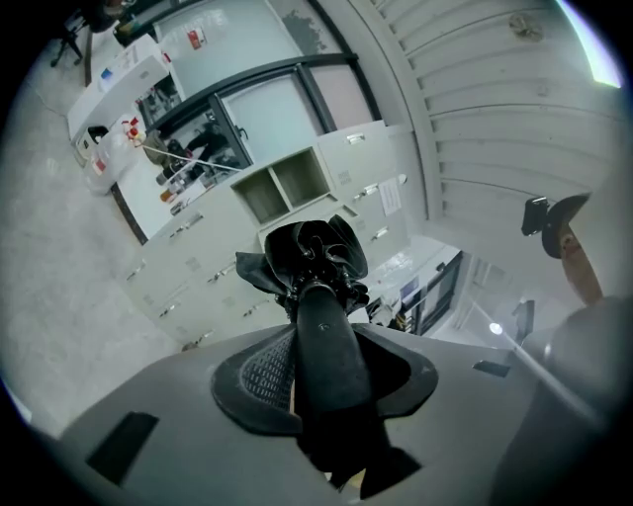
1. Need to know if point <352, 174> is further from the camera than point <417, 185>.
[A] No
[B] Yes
A
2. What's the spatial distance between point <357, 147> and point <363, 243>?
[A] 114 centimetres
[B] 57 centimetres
B
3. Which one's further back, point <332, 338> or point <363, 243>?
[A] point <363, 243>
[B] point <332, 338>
A
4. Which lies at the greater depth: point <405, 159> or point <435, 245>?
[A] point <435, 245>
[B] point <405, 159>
A
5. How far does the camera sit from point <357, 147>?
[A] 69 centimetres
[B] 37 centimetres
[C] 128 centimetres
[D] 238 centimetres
A
